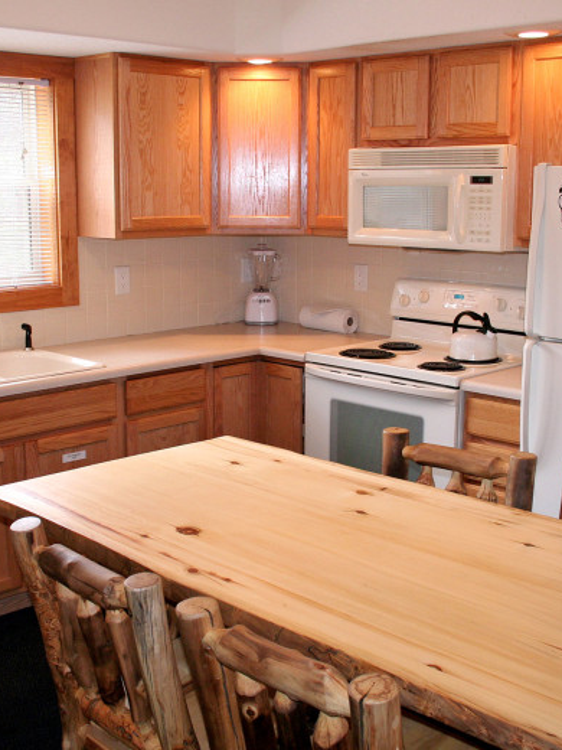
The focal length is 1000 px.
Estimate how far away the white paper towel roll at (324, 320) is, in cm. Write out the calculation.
Edge pixels: (298, 314), (358, 323)
Real span ≈ 28.3 cm
Span in the image = √((358 − 298)² + (323 − 314)²) = 61 px
Distance = focal length × real span / span in the image = 1000 × 28.3 / 61 = 463.9 cm
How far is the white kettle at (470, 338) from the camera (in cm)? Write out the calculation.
Edge pixels: (472, 310), (472, 363)
Real span ≈ 20.8 cm
Span in the image = 363 − 310 = 53 px
Distance = focal length × real span / span in the image = 1000 × 20.8 / 53 = 392.5 cm
